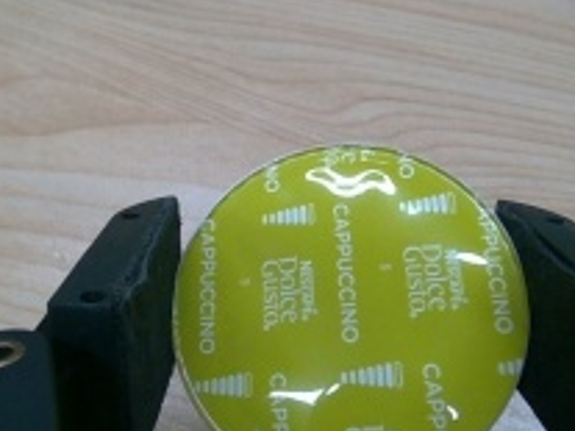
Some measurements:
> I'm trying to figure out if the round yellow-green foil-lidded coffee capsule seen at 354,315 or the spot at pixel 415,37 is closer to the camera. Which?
The round yellow-green foil-lidded coffee capsule seen at 354,315.
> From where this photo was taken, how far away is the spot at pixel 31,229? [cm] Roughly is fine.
15 centimetres.
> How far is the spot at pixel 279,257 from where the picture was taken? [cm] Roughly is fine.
8 centimetres.
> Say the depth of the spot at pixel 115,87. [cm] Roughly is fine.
18 centimetres.
